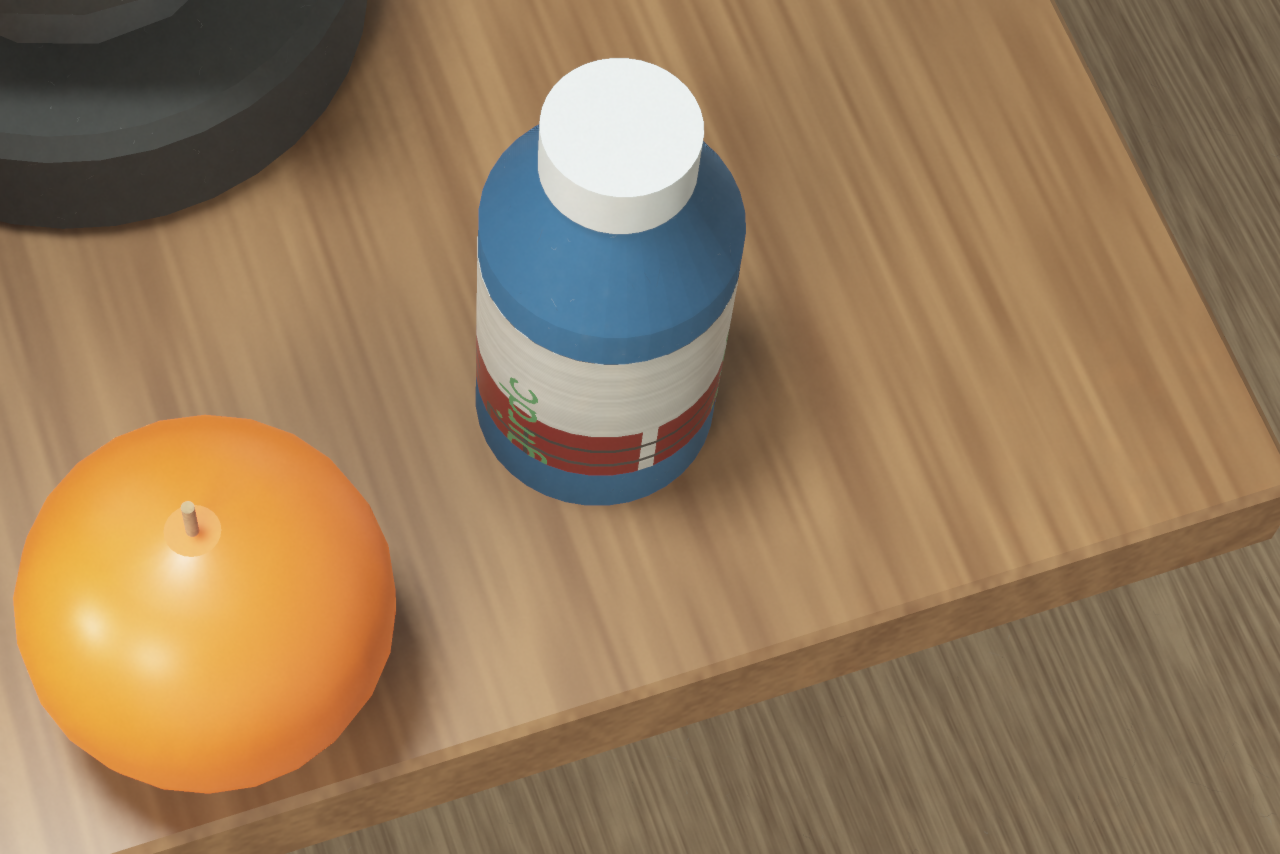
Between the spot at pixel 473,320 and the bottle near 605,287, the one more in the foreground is the bottle near 605,287.
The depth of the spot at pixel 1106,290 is 619mm.
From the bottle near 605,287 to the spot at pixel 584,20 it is 146mm.
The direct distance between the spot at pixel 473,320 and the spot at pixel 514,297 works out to 84mm.
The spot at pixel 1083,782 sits 1443mm from the camera.
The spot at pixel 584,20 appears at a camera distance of 643mm.
